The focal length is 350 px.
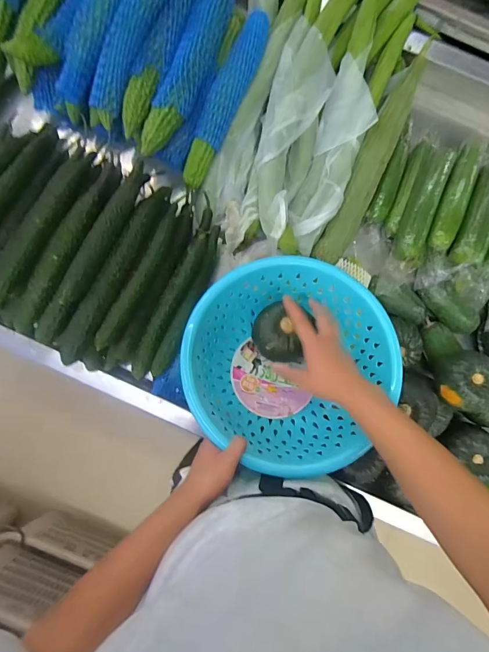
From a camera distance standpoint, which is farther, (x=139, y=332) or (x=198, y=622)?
(x=139, y=332)

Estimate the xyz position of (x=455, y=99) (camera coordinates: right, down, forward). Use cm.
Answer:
(43.3, -46.5, 72.5)

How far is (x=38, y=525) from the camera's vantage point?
112.7cm

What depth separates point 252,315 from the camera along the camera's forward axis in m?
0.629

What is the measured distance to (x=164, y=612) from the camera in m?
0.258

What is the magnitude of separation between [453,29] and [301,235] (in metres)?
0.503

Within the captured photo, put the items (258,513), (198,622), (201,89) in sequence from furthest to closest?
(201,89) → (258,513) → (198,622)

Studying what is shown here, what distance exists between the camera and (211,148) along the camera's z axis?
25.31 inches

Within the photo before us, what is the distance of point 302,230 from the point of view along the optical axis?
65.0 cm

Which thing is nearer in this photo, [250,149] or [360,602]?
[360,602]

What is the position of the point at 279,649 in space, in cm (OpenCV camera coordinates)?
(2.2, 20.5, 22.4)

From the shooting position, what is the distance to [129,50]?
23.17 inches

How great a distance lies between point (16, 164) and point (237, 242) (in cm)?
41.0

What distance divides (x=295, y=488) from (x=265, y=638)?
0.799ft

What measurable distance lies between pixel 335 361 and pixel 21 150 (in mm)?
649

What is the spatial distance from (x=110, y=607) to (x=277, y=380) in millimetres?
372

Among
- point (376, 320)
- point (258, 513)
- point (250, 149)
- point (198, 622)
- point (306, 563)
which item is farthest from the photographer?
point (250, 149)

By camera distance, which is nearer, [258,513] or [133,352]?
[258,513]

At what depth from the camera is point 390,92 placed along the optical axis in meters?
0.636

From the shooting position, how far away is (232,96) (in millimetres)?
627

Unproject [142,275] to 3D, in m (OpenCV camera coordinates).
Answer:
(-0.175, -0.087, 0.605)

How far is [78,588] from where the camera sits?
1.185 ft

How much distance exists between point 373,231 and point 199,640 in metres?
0.691
